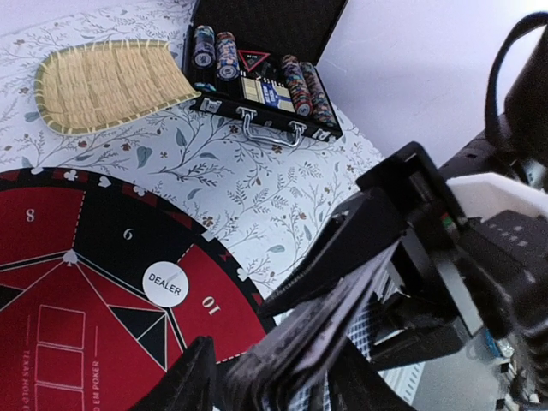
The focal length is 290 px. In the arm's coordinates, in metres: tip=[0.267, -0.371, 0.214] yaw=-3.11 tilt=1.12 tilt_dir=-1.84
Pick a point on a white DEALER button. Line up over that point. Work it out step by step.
White DEALER button: at (164, 283)
Where the gripper would land: (272, 349)
Gap right in the picture ~ -0.010 m
Gap up in the picture ~ 0.074 m
Picture right, in the arm's axes = (cos(yaw), sin(yaw)) = (cos(-3.11), sin(-3.11)) = (-1.000, -0.032)
Picture up, in the arm's axes = (-sin(yaw), cos(yaw)) = (0.032, -1.000)
Move = gap right * picture right + gap up * picture up = -0.010 * (-1.000, -0.032) + 0.074 * (0.032, -1.000) = (0.012, -0.074) m
New position = tip + move = (0.267, -0.371) + (0.012, -0.074) = (0.279, -0.445) m
Length of the move = sqrt(0.012**2 + (-0.074)**2) = 0.075 m
Lined up before the move (within 0.02 m)? 0.075 >= 0.02, so no
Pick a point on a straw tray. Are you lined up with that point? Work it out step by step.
Straw tray: at (103, 81)
Where the gripper would land: (272, 349)
Gap right in the picture ~ -0.160 m
Gap up in the picture ~ 0.313 m
Picture right, in the arm's axes = (cos(yaw), sin(yaw)) = (cos(-3.11), sin(-3.11)) = (-1.000, -0.032)
Picture up, in the arm's axes = (-sin(yaw), cos(yaw)) = (0.032, -1.000)
Move = gap right * picture right + gap up * picture up = -0.160 * (-1.000, -0.032) + 0.313 * (0.032, -1.000) = (0.170, -0.308) m
New position = tip + move = (0.267, -0.371) + (0.170, -0.308) = (0.437, -0.679) m
Length of the move = sqrt(0.170**2 + (-0.308)**2) = 0.352 m
Lined up (within 0.02 m)? 0.352 >= 0.02, so no
